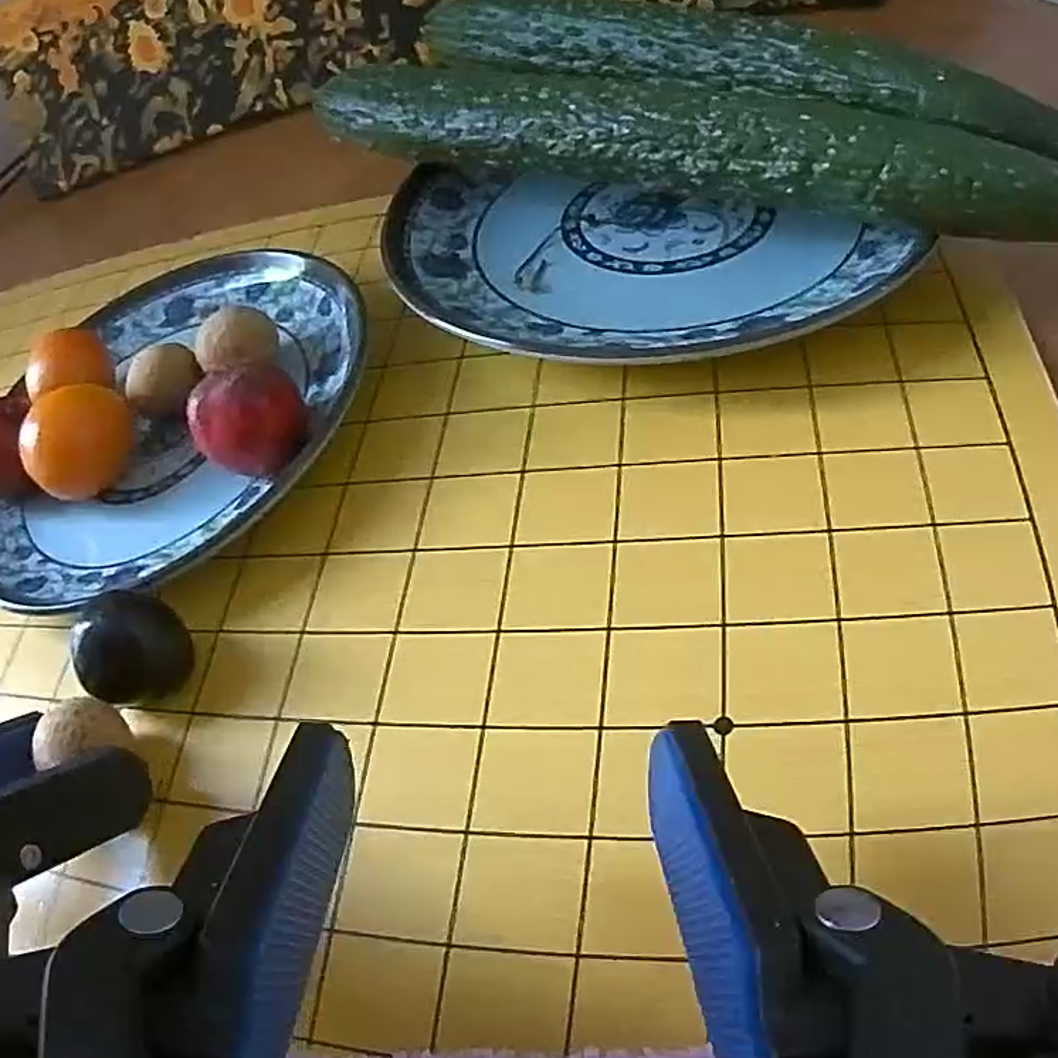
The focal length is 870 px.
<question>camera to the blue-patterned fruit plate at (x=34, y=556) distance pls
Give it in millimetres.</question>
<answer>Maybe 229 mm.</answer>
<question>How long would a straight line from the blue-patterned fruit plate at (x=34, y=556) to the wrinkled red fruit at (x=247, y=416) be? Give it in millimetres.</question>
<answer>Close to 86 mm.</answer>
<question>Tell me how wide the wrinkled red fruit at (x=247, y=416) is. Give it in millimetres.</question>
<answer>I'd estimate 31 mm.</answer>
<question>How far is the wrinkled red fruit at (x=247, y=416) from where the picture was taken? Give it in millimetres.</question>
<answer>Close to 207 mm.</answer>
